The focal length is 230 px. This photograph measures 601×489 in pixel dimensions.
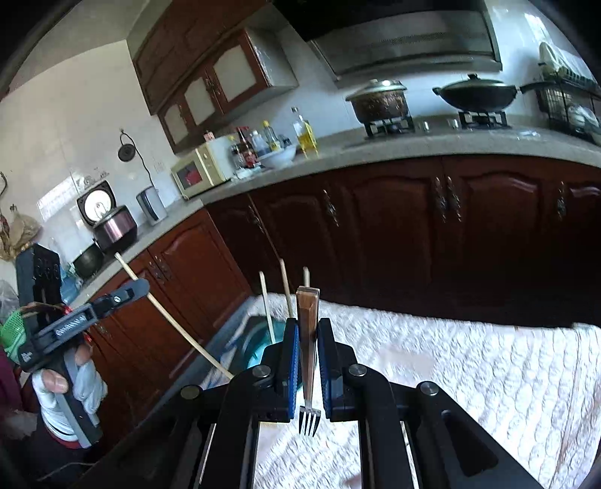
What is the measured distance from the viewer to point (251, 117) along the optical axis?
131.2cm

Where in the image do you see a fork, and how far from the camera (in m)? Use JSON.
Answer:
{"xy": [308, 350], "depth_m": 0.115}

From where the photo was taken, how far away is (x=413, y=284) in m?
0.864

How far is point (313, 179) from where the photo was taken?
79.9 cm

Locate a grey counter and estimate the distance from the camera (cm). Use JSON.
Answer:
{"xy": [375, 150], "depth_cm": 60.5}

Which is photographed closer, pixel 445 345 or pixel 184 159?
pixel 445 345

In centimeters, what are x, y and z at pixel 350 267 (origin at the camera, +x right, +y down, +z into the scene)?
(20.5, 0.1, 98.6)

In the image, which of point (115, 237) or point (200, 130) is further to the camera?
point (200, 130)

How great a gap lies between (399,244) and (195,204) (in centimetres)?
106.1

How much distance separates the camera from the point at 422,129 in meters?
0.606

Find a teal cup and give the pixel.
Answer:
(259, 354)

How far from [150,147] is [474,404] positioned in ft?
6.906

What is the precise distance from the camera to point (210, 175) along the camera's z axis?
130.7cm

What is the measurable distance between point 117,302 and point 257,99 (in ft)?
4.280

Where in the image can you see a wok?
[477,94]

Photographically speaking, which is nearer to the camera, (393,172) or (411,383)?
(411,383)

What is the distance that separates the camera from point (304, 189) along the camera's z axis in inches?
33.21

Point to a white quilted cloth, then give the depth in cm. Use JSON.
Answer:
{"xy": [469, 369], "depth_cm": 26.8}

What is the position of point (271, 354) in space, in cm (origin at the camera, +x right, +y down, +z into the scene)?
(-1.3, 3.7, 9.4)

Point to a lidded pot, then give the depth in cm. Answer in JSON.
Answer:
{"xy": [379, 100], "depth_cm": 63.1}

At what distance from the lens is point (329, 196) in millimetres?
813

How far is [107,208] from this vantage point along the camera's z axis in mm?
971

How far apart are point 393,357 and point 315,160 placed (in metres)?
0.647
